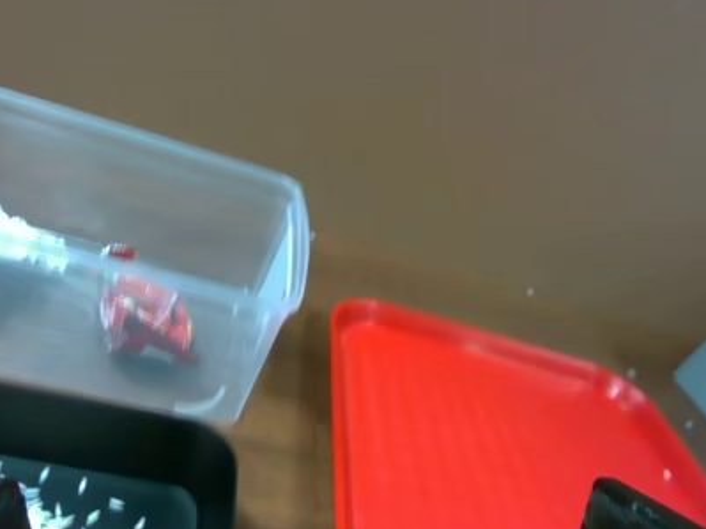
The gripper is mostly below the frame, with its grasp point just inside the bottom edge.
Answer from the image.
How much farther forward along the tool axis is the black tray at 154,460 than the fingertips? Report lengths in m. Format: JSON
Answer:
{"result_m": 0.148}
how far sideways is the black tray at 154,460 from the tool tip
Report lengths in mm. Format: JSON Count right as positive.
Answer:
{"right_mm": -76}
